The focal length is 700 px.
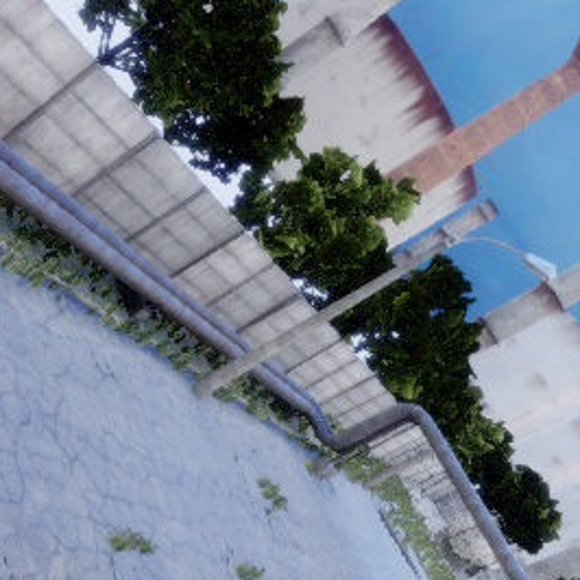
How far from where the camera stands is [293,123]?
25814 mm

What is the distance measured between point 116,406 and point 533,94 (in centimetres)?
7848

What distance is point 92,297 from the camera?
1864 centimetres

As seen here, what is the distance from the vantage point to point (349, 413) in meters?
42.5

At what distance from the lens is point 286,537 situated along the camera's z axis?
72.3 feet

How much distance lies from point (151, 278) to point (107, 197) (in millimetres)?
2728

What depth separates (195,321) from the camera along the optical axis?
22.3m

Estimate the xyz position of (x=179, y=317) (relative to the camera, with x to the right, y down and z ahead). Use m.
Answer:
(-3.51, 0.91, 21.58)

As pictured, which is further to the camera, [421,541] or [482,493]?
[482,493]

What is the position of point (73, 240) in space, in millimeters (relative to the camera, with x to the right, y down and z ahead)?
(-5453, -1203, 16949)

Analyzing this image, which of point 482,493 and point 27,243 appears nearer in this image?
point 27,243

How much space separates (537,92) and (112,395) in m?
78.5

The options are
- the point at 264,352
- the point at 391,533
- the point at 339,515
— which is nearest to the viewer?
the point at 264,352

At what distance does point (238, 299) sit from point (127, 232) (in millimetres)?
7038

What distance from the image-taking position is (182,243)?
23602 millimetres

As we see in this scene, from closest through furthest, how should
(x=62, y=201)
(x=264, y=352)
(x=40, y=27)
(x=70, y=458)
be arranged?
(x=70, y=458) → (x=40, y=27) → (x=62, y=201) → (x=264, y=352)

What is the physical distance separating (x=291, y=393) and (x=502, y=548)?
9.80 metres

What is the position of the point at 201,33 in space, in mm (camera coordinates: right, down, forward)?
(-2430, -6534, 18736)

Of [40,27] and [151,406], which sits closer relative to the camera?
[40,27]

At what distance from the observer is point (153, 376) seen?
64.0 feet

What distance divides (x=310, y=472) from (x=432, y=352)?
39.4 ft

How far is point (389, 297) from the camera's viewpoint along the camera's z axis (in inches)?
1623

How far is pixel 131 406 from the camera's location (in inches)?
664
